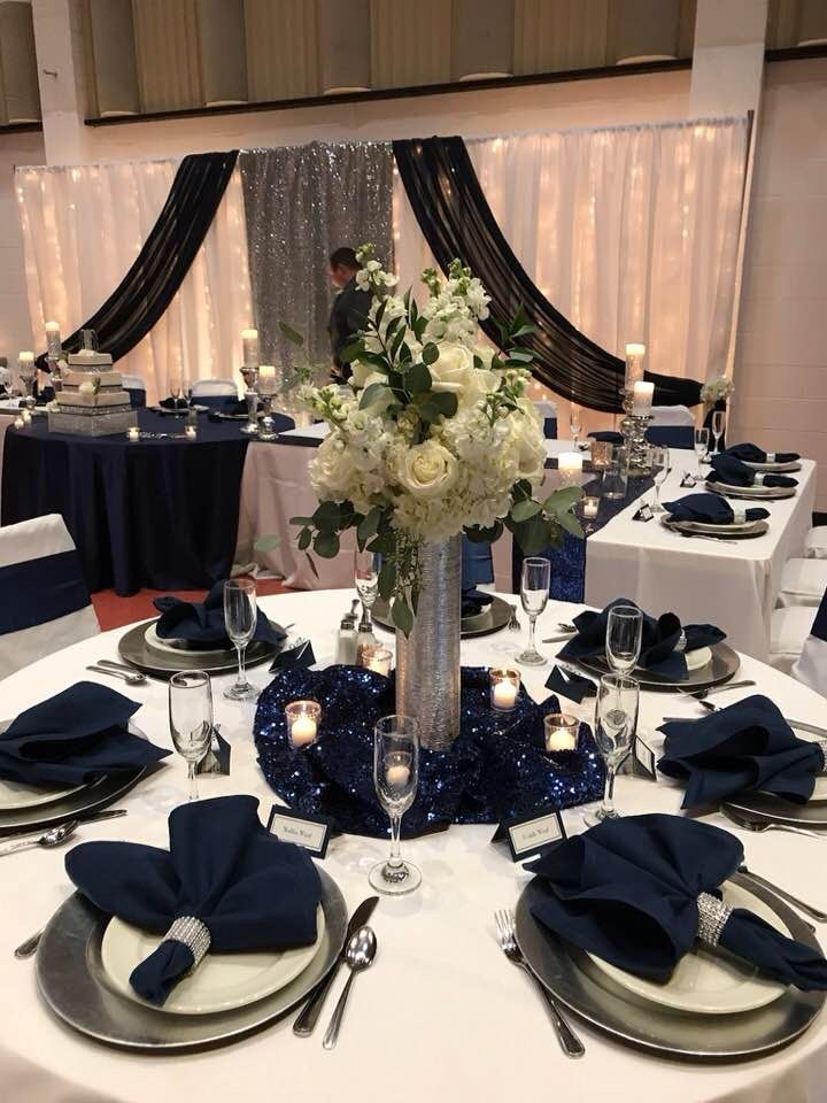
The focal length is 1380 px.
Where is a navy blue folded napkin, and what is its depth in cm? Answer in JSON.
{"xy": [203, 886], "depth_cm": 159.0}
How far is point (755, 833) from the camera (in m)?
1.83
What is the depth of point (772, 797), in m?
1.89
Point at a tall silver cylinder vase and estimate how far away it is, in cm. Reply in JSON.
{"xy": [433, 648], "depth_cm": 197.4}
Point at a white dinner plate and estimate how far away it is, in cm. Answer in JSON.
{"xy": [209, 974], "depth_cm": 152.4}
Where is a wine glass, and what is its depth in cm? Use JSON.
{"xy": [396, 796], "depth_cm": 167.9}
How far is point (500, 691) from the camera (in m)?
2.16
